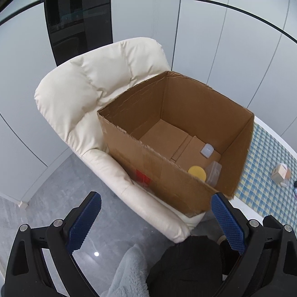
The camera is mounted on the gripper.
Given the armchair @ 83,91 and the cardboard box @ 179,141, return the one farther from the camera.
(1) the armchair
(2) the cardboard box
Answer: (2) the cardboard box
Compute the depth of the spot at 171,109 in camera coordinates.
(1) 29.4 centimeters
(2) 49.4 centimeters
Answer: (2) 49.4 centimeters
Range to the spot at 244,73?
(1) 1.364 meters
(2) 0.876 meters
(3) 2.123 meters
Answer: (2) 0.876 meters
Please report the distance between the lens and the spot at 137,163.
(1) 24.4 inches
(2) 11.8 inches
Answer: (2) 11.8 inches
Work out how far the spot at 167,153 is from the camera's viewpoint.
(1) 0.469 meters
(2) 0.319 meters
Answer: (1) 0.469 meters
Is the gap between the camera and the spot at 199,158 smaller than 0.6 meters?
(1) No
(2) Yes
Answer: (2) Yes
